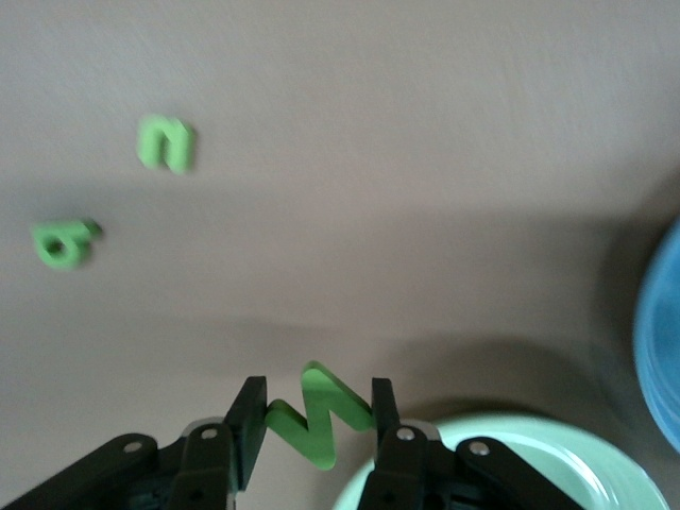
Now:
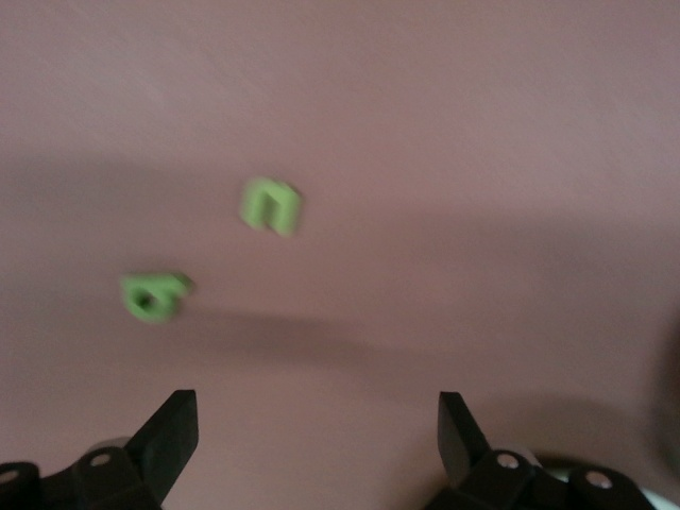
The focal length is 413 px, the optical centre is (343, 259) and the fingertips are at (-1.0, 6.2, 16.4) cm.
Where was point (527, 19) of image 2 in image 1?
out of view
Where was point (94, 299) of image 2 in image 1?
[8, 249]
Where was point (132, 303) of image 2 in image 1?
[43, 251]
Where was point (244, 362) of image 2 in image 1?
[156, 306]
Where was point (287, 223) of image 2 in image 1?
[180, 160]
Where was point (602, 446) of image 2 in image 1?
[540, 387]
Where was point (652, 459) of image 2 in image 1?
[592, 399]
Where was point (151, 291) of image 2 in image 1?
[61, 238]
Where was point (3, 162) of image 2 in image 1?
out of view
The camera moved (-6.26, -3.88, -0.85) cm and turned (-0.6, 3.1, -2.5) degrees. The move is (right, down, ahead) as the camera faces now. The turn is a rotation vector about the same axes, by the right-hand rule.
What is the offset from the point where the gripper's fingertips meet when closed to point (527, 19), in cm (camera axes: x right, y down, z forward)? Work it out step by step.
In image 1: out of view, so can't triangulate
Depth by eye ≈ 19.2 cm
Right of the camera ≈ 8.7 cm
Down from the camera ≈ -11.3 cm
Offset = (right, down, depth) − fingertips = (8.7, -11.3, 19.2) − (-1.0, 6.2, 16.4) = (9.7, -17.5, 2.8) cm
Would closing now pinch that exact spot? no
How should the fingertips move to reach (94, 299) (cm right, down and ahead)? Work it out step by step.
In image 1: (8, 249)
Lens distortion: small
With the camera's turn undone = (8, 249) rotated by (0.6, -3.1, 2.5) degrees = (-30, 228)
Disparity in x = -30 − 94 = -124 px
Pixels from centre = -30 − 343 = -373 px
Depth = (focal length × move right − pixels from centre × move ahead) / disparity = (413 × (-6.26) − (-373) × (-0.85)) / (-124) = (-2585.38 − 317.05) / (-124) = -2902.43 / (-124) = 23.4 cm
Right of the camera = (x − centre x) × depth / focal length = (94 − 343) × 23.4 / 413 = -14.1 cm
Down from the camera = (y − centre y) × depth / focal length = (299 − 259) × 23.4 / 413 = 2.3 cm
Offset = (right, down, depth) − fingertips = (-14.1, 2.3, 23.4) − (-1.0, 6.2, 16.4) = (-13.1, -3.9, 7.0) cm
Would closing now pinch that exact spot? no
